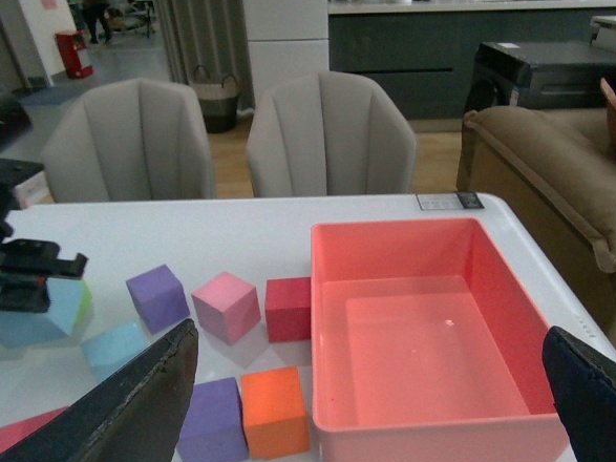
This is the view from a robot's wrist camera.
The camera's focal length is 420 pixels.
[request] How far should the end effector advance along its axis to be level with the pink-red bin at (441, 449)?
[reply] 0.153 m
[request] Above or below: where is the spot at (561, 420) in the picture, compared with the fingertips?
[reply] below
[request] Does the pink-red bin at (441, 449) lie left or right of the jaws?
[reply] right
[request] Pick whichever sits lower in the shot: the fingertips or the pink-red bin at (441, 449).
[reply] the pink-red bin at (441, 449)
